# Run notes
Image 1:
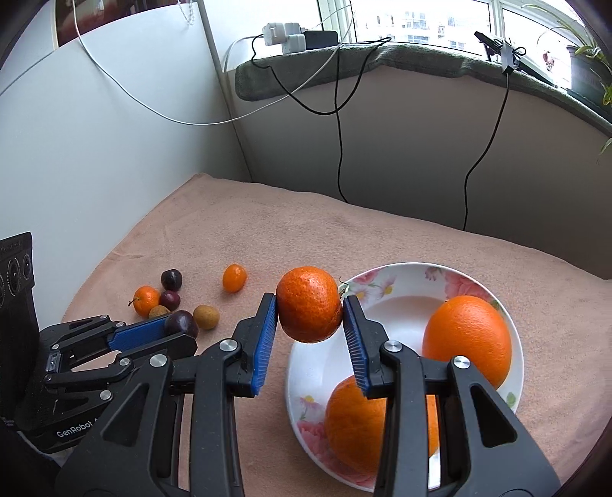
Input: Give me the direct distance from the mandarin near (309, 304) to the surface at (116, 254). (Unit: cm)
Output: 39.3 cm.
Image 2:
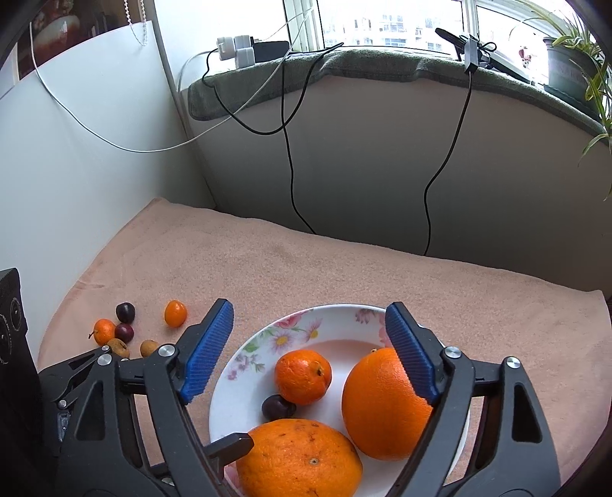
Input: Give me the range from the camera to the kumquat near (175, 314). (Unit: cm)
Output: 20.6 cm.
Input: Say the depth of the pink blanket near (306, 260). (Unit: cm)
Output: 25.3 cm.
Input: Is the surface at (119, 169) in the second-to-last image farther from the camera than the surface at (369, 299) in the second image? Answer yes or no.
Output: Yes.
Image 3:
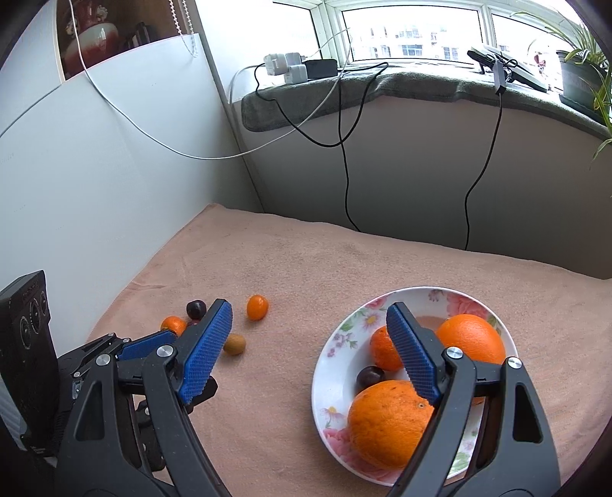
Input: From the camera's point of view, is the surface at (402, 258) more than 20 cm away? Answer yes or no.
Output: Yes.
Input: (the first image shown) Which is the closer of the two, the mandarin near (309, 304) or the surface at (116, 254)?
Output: The mandarin near (309, 304).
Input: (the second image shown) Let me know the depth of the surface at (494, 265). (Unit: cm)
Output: 32.9 cm.
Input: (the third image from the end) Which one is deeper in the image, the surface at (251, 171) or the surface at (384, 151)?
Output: The surface at (251, 171).
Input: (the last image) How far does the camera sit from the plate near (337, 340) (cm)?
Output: 18.9 cm.
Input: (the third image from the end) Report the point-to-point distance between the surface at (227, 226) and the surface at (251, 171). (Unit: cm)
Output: 31.1 cm.
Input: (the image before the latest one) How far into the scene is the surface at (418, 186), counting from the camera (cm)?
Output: 31.2 cm.
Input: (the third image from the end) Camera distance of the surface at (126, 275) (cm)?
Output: 28.0 cm.
